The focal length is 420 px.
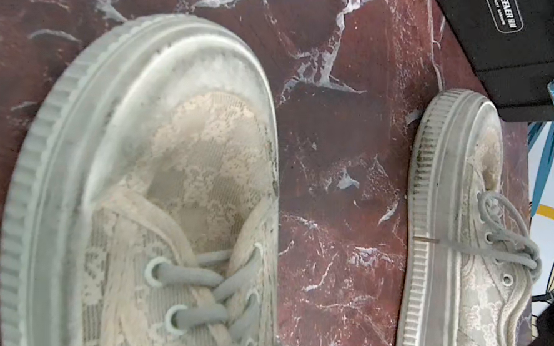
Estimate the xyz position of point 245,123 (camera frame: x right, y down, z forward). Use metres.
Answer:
(-0.012, -0.018, 0.160)

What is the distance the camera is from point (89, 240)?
123 millimetres

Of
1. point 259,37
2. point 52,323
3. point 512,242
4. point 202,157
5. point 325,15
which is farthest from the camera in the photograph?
point 512,242

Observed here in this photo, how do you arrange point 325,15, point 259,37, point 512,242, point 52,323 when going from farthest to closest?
point 512,242 > point 325,15 > point 259,37 > point 52,323

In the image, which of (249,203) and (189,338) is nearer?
(189,338)

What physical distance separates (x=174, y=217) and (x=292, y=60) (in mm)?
133

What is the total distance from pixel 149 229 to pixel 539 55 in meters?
0.422

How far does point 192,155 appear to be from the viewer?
0.513ft

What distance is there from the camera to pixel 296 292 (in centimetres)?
25.4

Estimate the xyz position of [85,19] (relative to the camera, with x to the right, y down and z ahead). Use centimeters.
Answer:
(-7.6, -5.8, 16.3)

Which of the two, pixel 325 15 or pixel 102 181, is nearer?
pixel 102 181

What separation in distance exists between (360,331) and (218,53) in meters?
0.224

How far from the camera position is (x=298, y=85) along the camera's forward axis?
0.256 m

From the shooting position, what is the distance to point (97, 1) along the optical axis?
0.167 metres

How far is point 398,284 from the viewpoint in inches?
13.37

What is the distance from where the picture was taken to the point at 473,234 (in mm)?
324

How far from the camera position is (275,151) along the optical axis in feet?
0.563

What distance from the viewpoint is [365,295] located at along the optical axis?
0.306m

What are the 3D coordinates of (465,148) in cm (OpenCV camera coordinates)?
(14.8, -1.9, 33.3)

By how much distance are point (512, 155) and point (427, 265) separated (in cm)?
31.9

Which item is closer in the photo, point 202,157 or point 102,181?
point 102,181

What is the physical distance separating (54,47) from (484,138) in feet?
1.041
